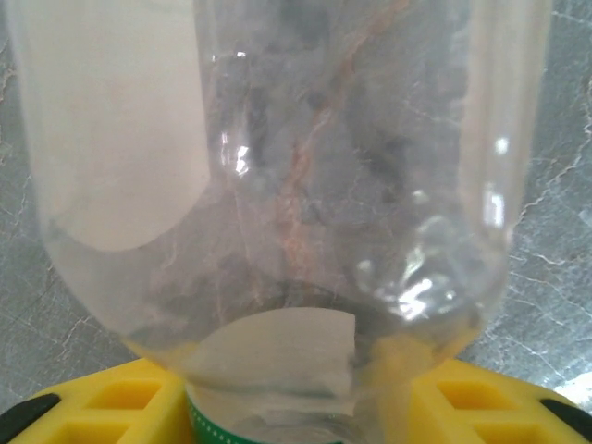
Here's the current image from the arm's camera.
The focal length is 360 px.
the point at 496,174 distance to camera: 3.2 inches.
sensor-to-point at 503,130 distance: 3.2 inches.
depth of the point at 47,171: 4.3 inches.
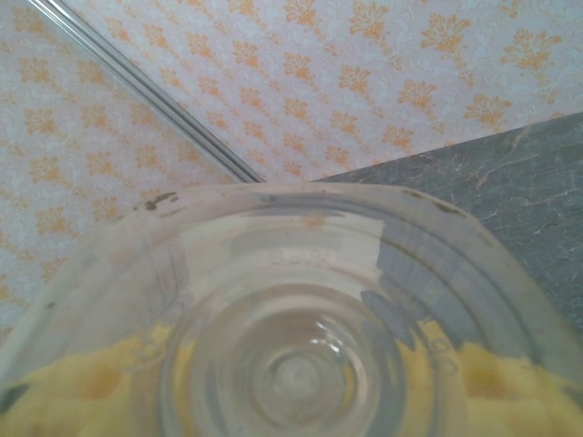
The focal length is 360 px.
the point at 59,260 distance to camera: 25.7 inches.
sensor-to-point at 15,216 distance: 24.3 inches.
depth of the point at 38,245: 25.0 inches.
